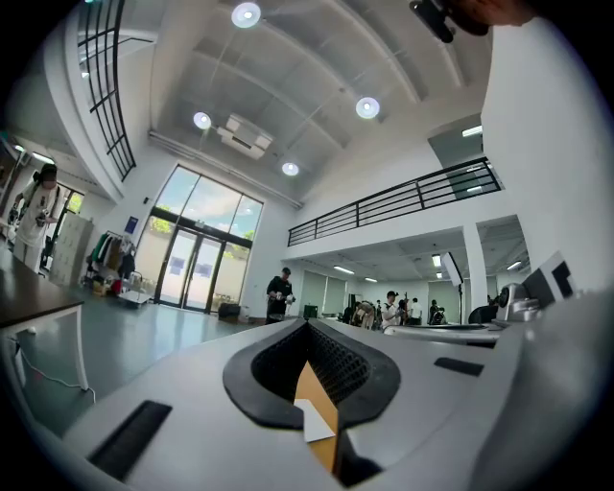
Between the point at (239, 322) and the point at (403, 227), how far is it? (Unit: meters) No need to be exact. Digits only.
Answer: 4.41
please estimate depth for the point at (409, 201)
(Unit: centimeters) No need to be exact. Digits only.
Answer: 237
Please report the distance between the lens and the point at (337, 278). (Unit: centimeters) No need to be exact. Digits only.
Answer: 667
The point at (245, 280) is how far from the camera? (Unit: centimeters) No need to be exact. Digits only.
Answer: 412
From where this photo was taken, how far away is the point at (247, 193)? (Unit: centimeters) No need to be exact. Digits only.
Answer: 461
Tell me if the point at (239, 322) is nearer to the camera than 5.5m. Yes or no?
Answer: Yes
